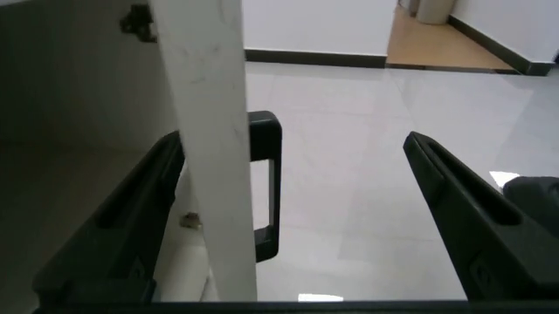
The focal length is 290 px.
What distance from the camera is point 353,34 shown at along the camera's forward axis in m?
1.495

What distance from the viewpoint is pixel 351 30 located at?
4.868 ft

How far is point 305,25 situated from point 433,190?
1.531 meters

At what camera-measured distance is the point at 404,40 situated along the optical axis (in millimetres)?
1858

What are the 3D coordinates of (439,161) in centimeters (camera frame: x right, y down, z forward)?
(5.8, 0.0, 10.4)

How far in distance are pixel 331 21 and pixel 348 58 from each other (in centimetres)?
20.9

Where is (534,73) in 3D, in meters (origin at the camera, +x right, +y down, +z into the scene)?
(1.330, -0.463, 1.493)

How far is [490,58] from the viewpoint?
66.70 inches

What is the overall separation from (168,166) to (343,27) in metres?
1.579

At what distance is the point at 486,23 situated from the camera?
1.836 m

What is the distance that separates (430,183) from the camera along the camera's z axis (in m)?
0.106

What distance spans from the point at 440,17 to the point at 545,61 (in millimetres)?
991

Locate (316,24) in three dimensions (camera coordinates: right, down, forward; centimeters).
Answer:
(19.1, -70.2, 146.1)

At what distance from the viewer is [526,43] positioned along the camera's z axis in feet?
5.060

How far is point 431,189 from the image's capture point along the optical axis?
105mm

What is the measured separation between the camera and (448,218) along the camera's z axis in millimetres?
98
